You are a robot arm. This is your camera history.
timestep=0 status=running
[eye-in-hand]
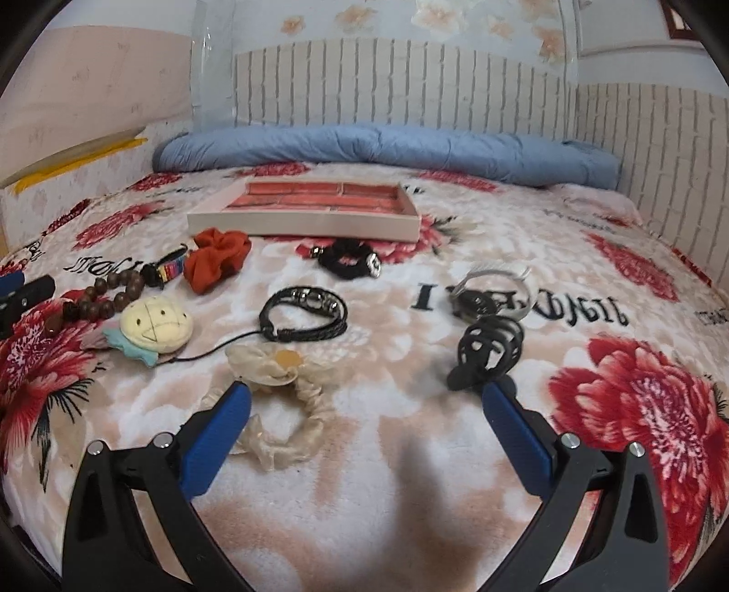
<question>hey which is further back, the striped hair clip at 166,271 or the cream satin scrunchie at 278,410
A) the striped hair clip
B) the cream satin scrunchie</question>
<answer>A)</answer>
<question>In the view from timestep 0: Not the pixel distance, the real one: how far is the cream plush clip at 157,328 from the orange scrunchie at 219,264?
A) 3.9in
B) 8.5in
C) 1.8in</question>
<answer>A)</answer>
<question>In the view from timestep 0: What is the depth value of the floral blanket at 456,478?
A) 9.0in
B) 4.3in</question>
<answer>B)</answer>
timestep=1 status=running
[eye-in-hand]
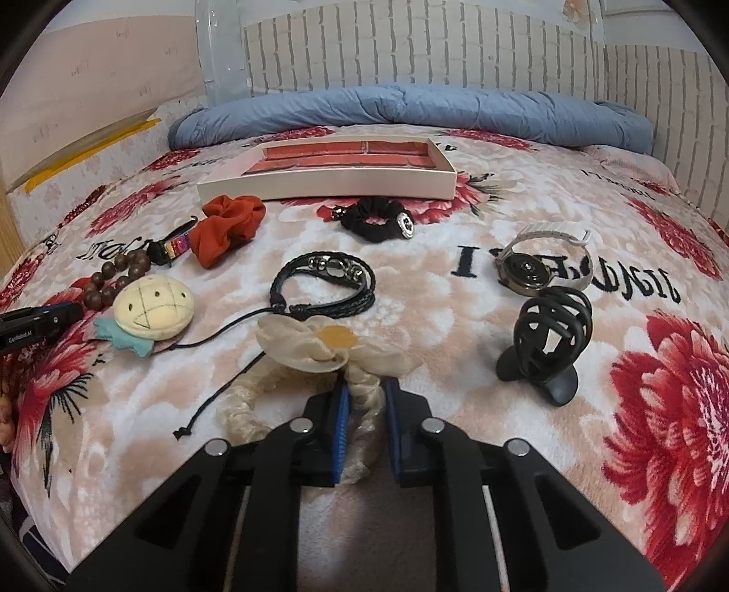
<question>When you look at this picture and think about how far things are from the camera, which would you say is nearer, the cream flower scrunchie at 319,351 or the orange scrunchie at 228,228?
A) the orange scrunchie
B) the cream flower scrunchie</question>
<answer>B)</answer>
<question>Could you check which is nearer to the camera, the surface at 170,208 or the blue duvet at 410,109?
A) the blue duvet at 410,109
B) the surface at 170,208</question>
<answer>B)</answer>
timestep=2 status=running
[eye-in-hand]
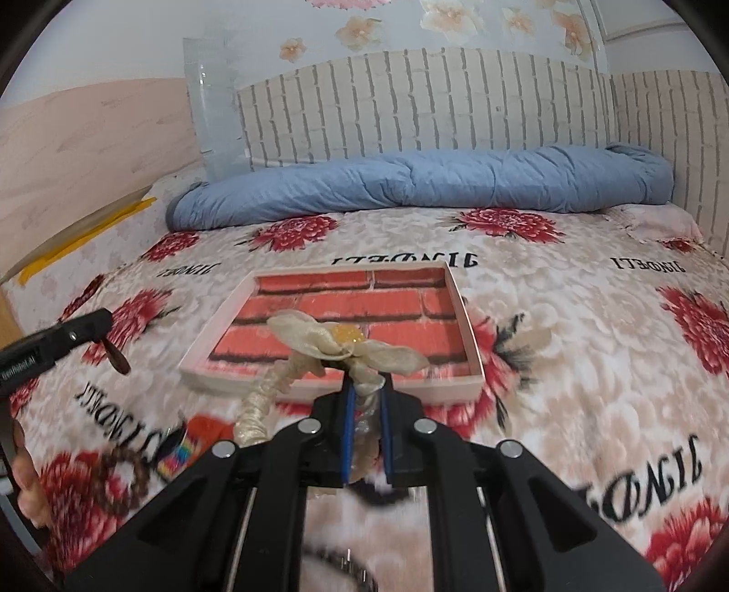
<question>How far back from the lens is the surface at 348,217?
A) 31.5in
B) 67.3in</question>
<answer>A)</answer>
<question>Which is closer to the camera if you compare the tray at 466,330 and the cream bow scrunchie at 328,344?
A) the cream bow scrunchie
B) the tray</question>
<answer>A)</answer>
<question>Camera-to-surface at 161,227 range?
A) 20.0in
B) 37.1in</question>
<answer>B)</answer>
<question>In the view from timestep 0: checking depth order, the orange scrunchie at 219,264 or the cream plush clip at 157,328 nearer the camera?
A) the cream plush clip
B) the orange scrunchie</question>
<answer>A)</answer>
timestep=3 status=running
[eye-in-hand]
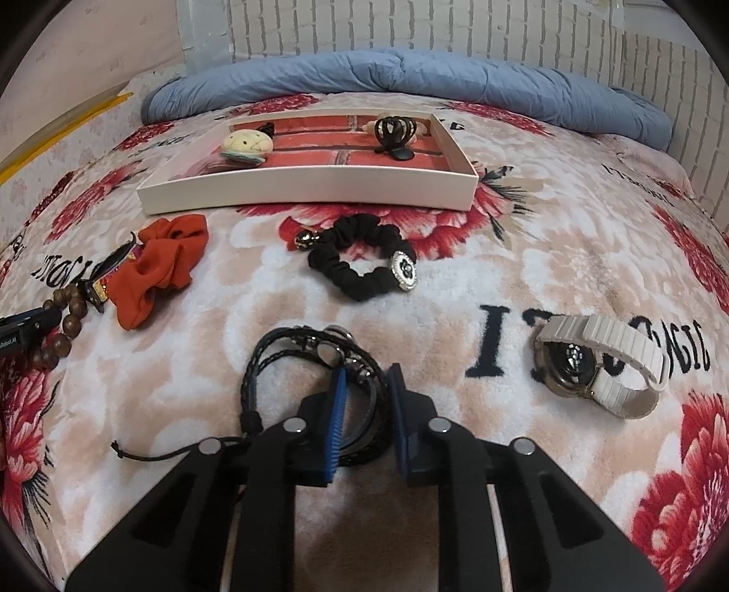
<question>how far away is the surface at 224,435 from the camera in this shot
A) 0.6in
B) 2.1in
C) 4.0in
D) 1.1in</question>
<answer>C)</answer>
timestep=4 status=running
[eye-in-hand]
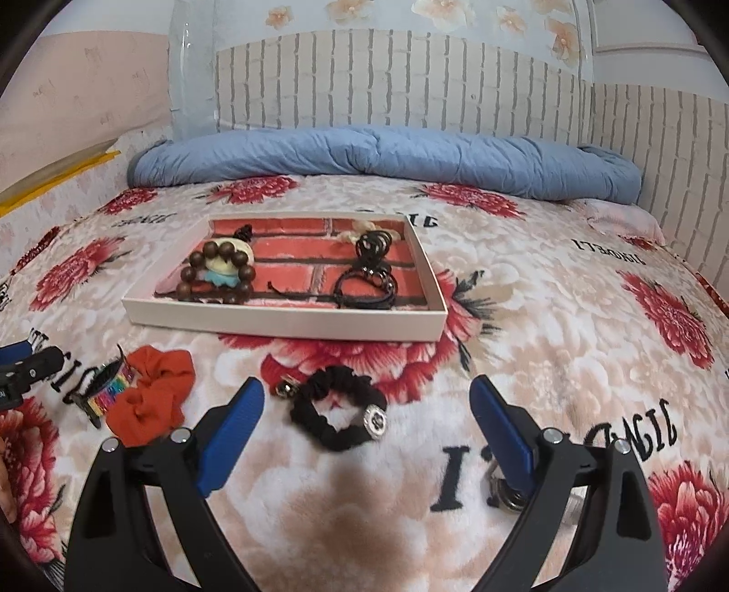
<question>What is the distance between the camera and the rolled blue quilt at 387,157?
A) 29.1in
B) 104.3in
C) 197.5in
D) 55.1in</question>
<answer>A)</answer>
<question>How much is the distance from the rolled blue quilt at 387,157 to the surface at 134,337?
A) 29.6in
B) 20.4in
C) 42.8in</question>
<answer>A)</answer>
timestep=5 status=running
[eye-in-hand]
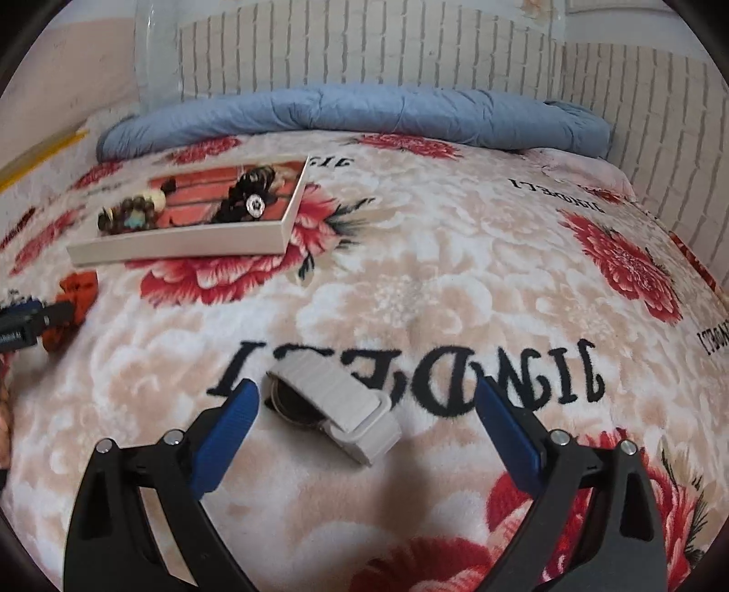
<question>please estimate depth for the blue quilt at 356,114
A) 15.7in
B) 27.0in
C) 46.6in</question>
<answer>B)</answer>
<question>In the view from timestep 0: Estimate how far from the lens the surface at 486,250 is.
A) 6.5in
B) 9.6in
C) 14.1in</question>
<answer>C)</answer>
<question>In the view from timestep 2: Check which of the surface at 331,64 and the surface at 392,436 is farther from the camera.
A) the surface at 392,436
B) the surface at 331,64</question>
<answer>B)</answer>
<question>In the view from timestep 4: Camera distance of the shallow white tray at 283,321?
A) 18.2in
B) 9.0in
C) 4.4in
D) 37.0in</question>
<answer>B)</answer>
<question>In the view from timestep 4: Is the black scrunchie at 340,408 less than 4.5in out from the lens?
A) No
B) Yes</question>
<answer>A)</answer>
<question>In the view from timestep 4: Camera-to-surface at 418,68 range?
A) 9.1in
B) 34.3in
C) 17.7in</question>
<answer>B)</answer>
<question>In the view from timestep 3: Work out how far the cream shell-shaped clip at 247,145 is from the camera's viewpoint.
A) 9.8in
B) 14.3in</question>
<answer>A)</answer>
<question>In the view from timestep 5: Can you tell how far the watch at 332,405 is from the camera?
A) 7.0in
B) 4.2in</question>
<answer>B)</answer>
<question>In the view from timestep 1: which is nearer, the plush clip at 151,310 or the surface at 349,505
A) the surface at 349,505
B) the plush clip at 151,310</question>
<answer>A)</answer>
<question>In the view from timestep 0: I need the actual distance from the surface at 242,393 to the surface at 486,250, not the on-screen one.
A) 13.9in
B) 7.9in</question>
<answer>A)</answer>
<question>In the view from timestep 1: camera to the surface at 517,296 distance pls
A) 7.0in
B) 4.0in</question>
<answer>A)</answer>
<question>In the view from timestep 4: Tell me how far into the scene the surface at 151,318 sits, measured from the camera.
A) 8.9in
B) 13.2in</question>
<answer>A)</answer>
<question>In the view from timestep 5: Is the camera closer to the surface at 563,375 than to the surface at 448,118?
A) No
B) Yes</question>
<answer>B)</answer>
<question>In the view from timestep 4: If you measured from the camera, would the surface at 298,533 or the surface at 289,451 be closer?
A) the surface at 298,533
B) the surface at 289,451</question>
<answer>A)</answer>
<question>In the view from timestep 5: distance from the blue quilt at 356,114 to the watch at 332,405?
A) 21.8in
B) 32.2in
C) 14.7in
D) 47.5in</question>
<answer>B)</answer>
